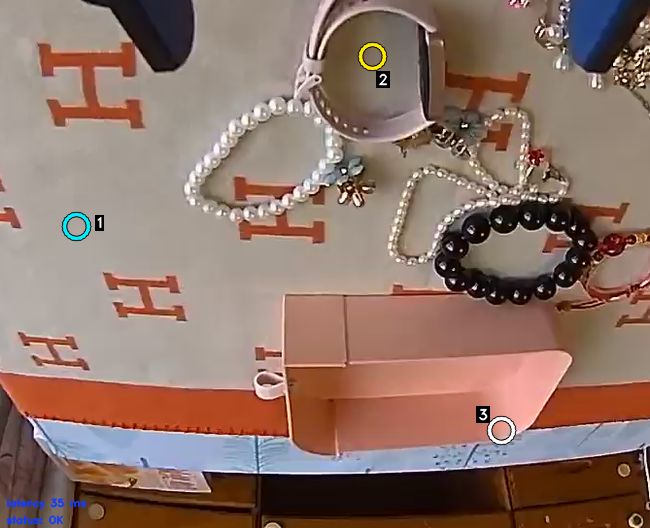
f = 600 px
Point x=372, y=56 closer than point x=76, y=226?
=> yes
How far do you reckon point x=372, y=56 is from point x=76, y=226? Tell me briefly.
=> Roughly 187 millimetres in a straight line.
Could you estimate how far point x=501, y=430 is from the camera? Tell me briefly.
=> I'd say 428 millimetres.
